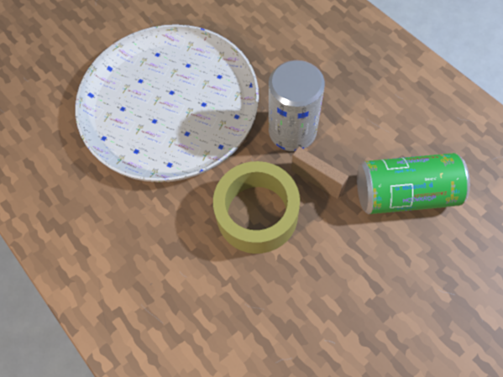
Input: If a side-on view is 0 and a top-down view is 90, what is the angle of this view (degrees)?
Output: 67
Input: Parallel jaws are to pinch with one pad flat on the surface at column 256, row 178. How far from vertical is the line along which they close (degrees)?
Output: 90
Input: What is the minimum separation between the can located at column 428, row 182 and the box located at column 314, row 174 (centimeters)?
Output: 1.7
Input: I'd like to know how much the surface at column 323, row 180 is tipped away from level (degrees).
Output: 90
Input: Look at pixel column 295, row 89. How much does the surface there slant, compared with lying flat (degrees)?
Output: 0
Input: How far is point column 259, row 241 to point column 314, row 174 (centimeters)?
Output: 11.7
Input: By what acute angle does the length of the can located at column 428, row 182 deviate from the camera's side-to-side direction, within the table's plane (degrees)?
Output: 5
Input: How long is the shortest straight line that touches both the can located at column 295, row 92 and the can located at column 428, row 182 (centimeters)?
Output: 7.4
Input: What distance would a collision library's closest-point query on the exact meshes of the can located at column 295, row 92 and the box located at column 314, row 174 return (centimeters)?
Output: 1.5
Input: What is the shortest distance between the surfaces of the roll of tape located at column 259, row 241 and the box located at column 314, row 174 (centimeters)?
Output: 2.4
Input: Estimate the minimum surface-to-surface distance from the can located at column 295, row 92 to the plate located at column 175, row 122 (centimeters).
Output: 1.9
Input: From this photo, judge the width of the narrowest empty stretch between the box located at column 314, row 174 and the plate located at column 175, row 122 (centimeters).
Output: 7.1
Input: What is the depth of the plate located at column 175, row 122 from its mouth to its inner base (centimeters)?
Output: 2.2
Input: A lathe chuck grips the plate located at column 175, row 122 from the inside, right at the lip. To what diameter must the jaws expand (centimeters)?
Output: 24.9
